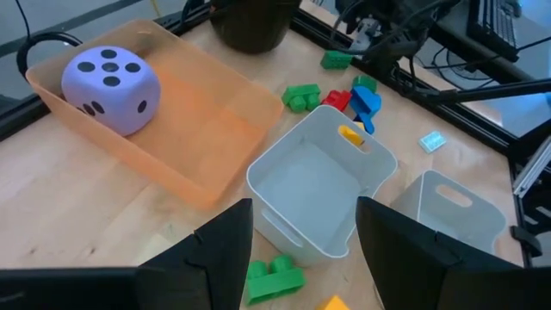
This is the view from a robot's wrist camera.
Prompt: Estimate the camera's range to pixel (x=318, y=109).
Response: I'd estimate 395 millimetres.

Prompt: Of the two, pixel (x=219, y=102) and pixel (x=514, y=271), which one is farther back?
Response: Pixel (x=219, y=102) is further away.

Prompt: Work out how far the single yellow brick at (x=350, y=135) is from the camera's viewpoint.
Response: Maybe 427 millimetres.

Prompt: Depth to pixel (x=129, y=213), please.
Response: It's about 314 millimetres away.

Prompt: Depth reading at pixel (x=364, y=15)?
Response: Estimated at 446 millimetres.

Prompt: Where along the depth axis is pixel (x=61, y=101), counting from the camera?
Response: About 295 millimetres.

